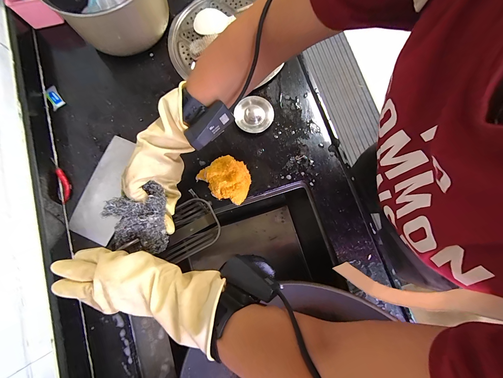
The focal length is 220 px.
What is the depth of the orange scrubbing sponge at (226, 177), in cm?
44.7
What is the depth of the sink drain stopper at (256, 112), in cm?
48.7
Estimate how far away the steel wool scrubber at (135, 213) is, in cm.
35.0
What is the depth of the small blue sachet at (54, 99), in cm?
50.8
